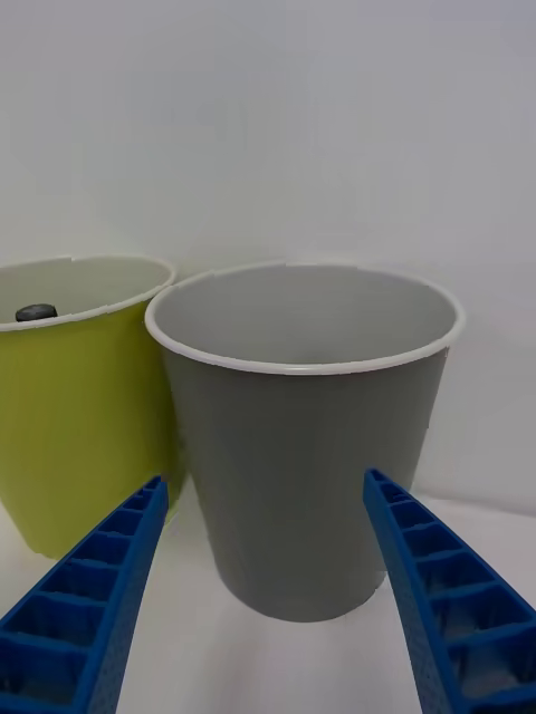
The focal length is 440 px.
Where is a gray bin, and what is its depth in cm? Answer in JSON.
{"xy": [307, 469], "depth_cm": 24.8}
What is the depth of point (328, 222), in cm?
36.5
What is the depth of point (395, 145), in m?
0.325
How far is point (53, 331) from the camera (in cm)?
27.3
